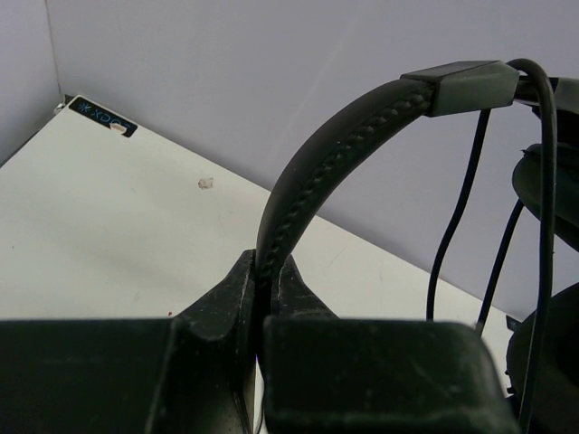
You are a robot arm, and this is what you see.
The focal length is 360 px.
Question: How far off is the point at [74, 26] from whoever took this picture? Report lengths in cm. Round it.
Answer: Maybe 52 centimeters.

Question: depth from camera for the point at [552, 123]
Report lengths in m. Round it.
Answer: Somewhere near 0.10 meters.

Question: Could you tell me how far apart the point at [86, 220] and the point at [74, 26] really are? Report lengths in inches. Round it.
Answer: That's roughly 11 inches.

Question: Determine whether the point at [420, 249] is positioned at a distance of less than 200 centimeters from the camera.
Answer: Yes

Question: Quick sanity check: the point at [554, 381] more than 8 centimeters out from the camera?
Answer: Yes

